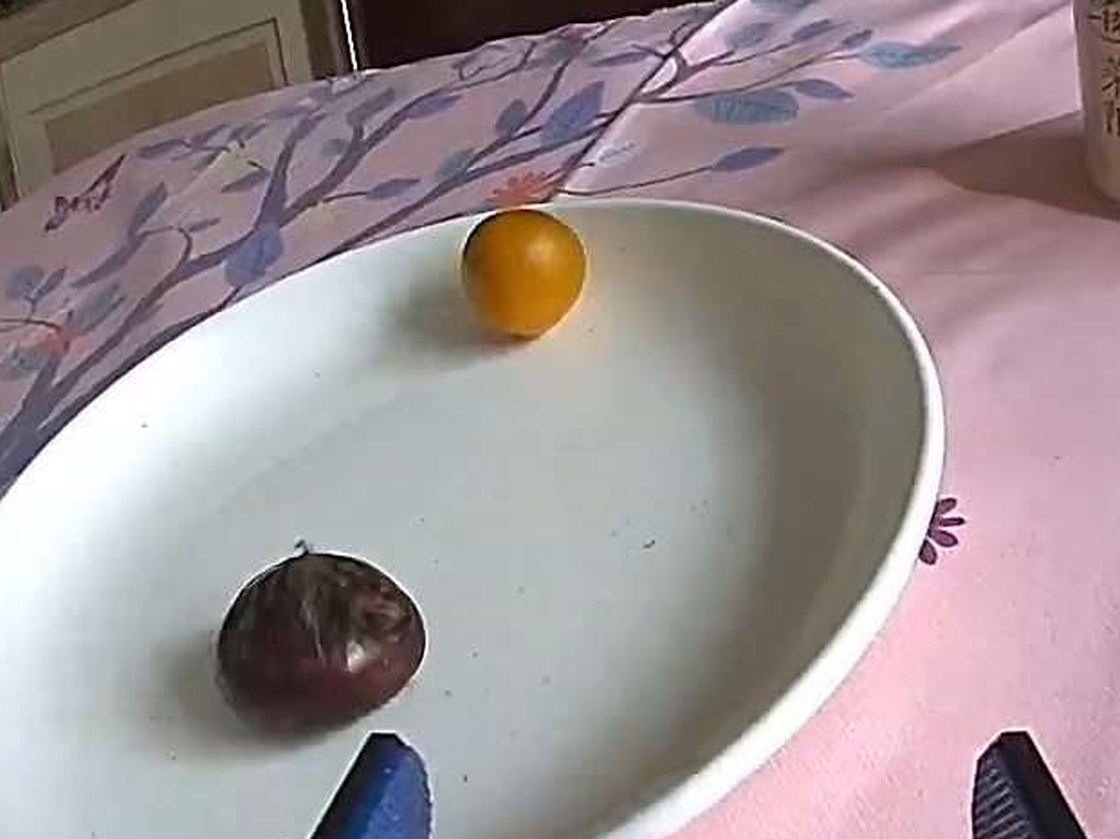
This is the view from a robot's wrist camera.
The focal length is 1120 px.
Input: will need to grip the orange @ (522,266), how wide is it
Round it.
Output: 4 cm
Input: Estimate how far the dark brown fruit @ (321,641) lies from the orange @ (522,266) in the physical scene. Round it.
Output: 14 cm
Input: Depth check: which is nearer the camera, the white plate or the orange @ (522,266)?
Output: The white plate
